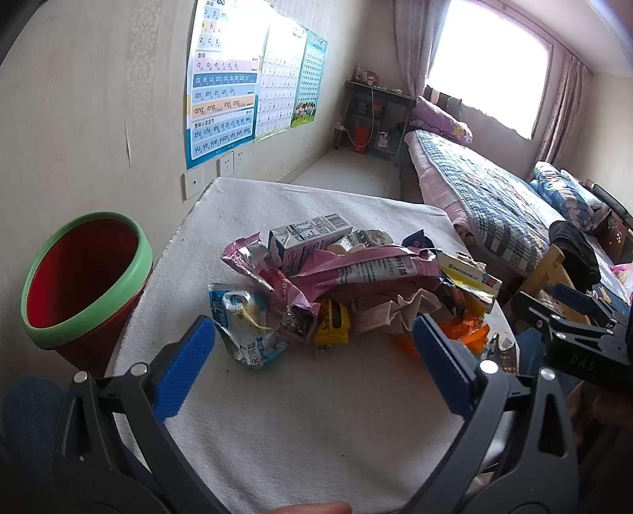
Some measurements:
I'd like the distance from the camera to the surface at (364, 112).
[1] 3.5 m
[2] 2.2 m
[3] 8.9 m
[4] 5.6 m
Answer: [2] 2.2 m
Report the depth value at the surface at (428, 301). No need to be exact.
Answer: 0.2 m
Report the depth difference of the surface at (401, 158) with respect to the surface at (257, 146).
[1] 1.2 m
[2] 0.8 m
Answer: [1] 1.2 m
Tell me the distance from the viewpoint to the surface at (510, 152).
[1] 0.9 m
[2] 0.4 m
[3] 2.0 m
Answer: [3] 2.0 m
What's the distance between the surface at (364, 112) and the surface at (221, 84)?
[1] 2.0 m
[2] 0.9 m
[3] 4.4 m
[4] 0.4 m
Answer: [1] 2.0 m
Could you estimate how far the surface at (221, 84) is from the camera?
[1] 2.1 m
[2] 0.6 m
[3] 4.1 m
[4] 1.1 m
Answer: [2] 0.6 m
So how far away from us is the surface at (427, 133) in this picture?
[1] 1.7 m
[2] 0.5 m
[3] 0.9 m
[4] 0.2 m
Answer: [1] 1.7 m
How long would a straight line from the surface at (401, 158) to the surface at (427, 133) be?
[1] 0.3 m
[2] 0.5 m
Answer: [2] 0.5 m
